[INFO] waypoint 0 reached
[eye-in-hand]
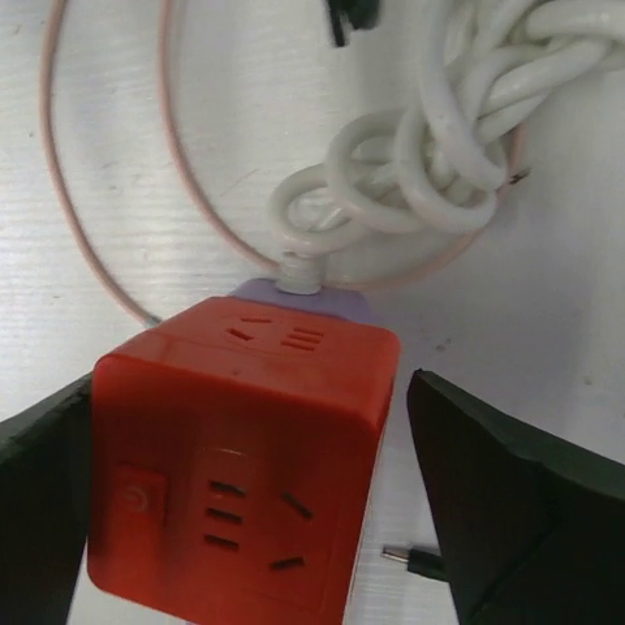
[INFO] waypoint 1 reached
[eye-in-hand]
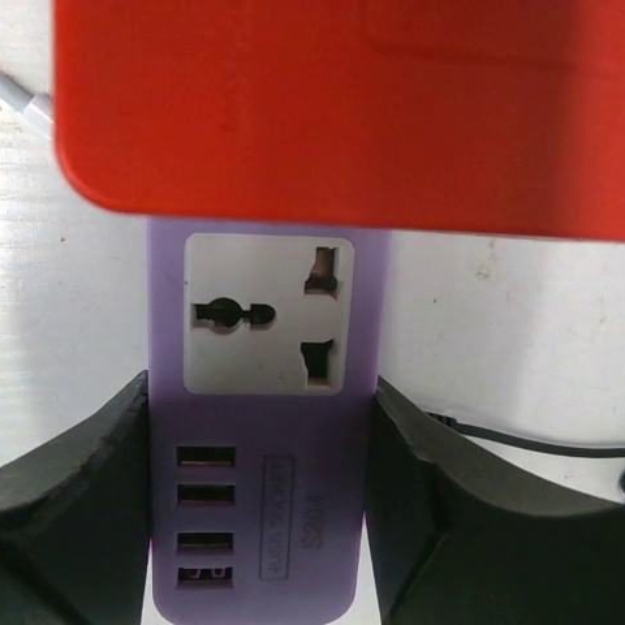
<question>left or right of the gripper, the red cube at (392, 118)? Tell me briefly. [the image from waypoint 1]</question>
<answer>Should be right.</answer>
